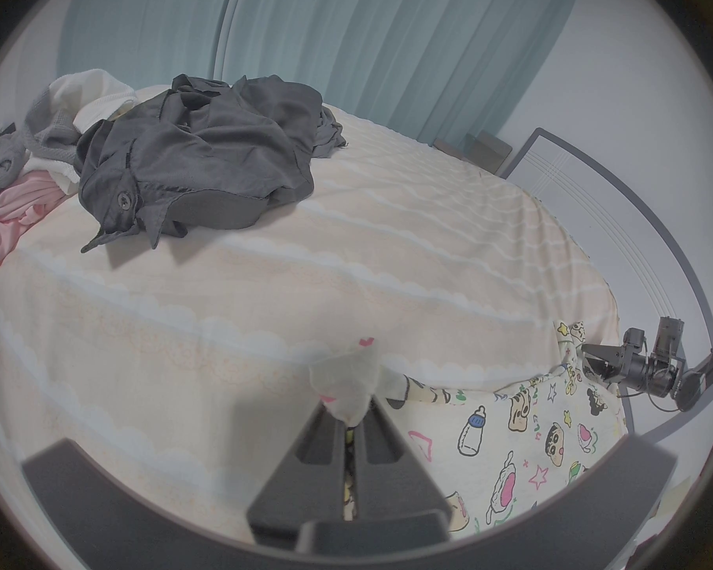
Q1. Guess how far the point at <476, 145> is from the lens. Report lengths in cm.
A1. The point at <476, 145> has a depth from the camera of 105.1 cm.

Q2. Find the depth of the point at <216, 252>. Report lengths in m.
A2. The point at <216, 252> is at a depth of 0.134 m.

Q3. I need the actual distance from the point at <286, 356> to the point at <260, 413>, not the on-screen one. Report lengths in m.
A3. The real-world distance between the point at <286, 356> and the point at <260, 413> is approximately 0.035 m.

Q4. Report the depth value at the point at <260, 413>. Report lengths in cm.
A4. In camera coordinates, the point at <260, 413> has a depth of 9.0 cm.

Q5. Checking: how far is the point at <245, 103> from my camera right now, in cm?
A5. The point at <245, 103> sits 16.4 cm from the camera.

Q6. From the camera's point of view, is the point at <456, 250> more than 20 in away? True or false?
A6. False

